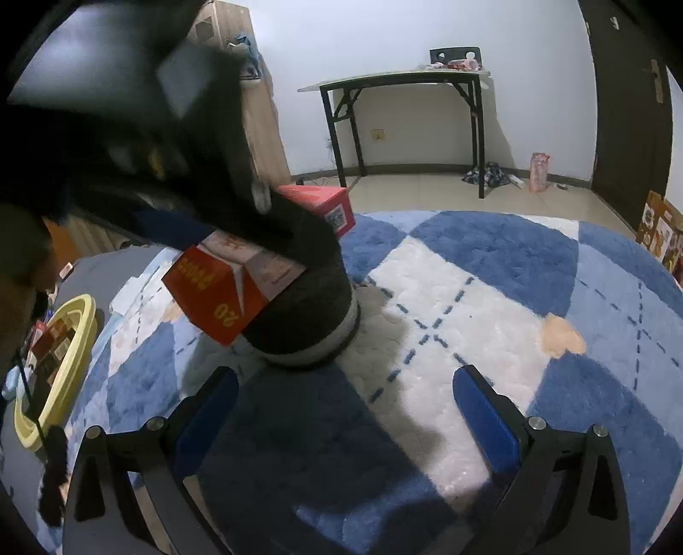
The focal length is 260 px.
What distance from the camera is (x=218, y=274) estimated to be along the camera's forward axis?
9.1cm

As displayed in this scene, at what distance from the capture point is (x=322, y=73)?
1405mm

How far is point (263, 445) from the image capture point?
0.385ft

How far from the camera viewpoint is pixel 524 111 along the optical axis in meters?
1.191

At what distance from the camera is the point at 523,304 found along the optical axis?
0.133 metres

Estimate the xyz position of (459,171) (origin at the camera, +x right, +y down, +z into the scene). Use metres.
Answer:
(0.847, -0.879, 1.660)

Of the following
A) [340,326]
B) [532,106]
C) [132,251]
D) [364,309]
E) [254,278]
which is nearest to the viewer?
[254,278]

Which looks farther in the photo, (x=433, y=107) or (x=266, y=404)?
(x=433, y=107)

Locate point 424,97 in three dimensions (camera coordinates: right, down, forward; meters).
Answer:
(0.549, -1.313, 1.379)

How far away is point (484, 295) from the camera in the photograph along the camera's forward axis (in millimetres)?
147

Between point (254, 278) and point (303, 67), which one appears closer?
point (254, 278)

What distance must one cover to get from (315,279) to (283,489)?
0.337 ft

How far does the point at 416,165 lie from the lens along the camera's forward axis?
5.700 ft

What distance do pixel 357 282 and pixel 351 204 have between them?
1409mm

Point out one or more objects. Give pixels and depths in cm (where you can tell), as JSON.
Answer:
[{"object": "dark round container", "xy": [307, 316]}, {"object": "dark door", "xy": [627, 106]}, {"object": "box", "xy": [222, 294], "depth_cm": 9.1}, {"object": "black-legged table", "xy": [405, 79], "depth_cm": 108.8}, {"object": "yellow basin", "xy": [81, 311]}]

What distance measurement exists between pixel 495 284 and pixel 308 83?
2.045 m

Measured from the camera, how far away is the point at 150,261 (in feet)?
1.109

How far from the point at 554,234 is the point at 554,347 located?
4.80 inches
